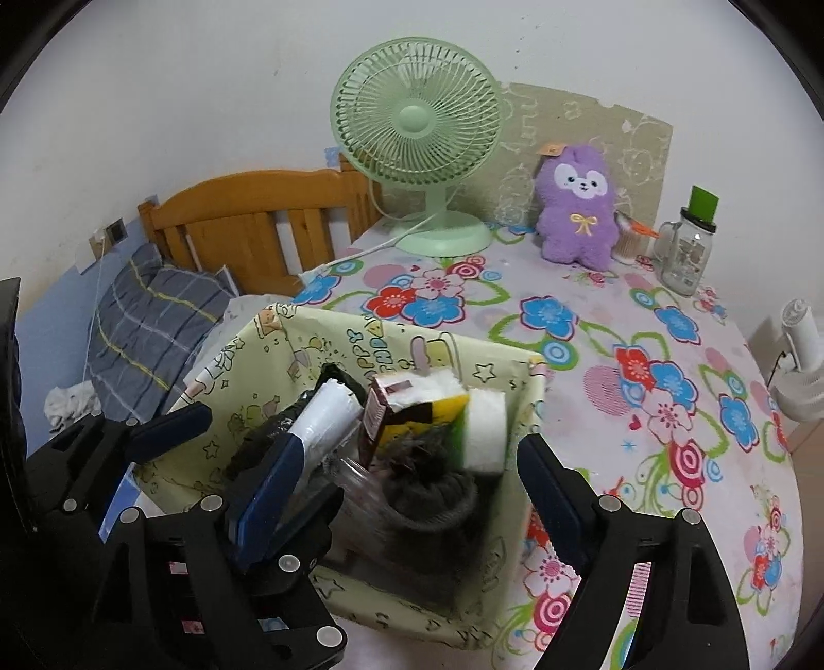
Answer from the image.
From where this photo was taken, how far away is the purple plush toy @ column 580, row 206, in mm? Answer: Approximately 399 millimeters
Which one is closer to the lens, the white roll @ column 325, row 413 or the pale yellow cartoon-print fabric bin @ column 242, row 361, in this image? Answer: The white roll
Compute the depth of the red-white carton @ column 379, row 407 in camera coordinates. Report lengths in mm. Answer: Approximately 155 millimeters
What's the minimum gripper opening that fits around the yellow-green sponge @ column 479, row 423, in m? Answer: Approximately 0.028 meters
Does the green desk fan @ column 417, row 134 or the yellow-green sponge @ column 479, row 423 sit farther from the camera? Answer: The green desk fan
